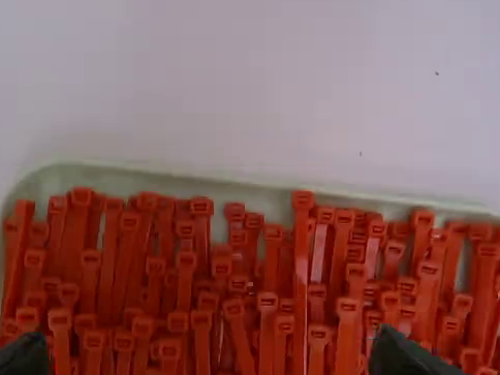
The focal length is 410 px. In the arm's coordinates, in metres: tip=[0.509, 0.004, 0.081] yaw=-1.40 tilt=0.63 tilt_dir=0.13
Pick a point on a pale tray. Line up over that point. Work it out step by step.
Pale tray: at (126, 181)
Where the gripper would land: (203, 314)
Offset right in the picture ≈ -0.037 m
Offset up in the picture ≈ 0.061 m
Picture right, in the arm's axes = (cos(yaw), sin(yaw)) = (cos(-1.40), sin(-1.40)) = (0.170, -0.985)
Picture up, in the arm's axes = (-sin(yaw), cos(yaw)) = (0.985, 0.170)
Move = offset right · picture right + offset up · picture up = -0.037 · (0.170, -0.985) + 0.061 · (0.985, 0.170) = (0.054, 0.047) m
New position = tip + move = (0.509, 0.004) + (0.054, 0.047) = (0.563, 0.051) m
Distance to move = √(0.054² + 0.047²) = 0.072 m
Lined up before moving (within 0.02 m)? 0.072 ≥ 0.02, so no
